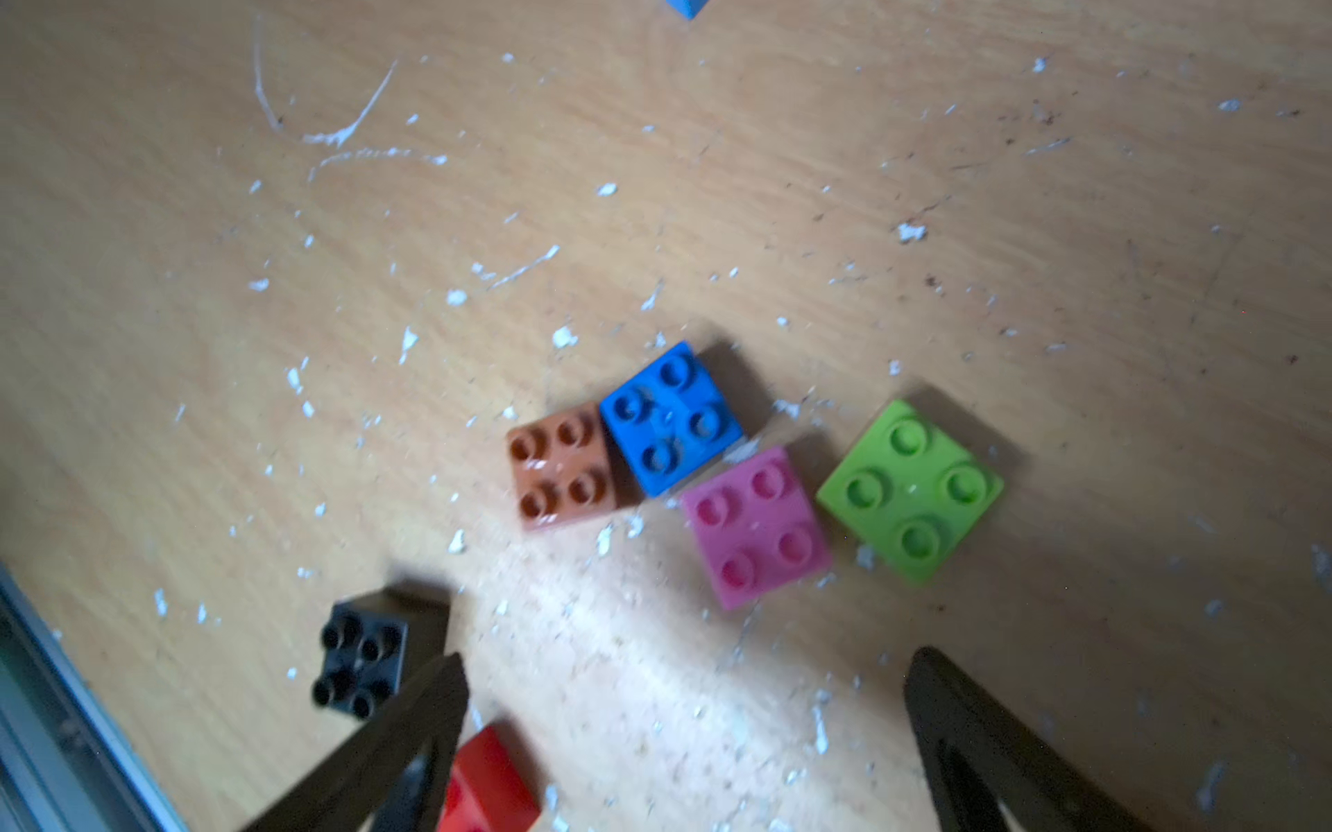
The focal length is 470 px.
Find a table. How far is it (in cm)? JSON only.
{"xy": [217, 289], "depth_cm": 21.4}
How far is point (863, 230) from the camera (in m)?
0.145
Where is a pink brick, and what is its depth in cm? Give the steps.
Position in the image: (756, 526)
Opposite edges: (700, 552), (811, 502)
Span in the image = √((811 - 700)² + (552 - 502)²) = 122 px
Real span ≈ 3.2 cm
Distance from the camera = focal length · real span / span in the image = 470 · 3.2 / 122 = 12.3 cm
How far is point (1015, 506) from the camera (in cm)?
12.6
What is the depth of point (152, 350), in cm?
22.1
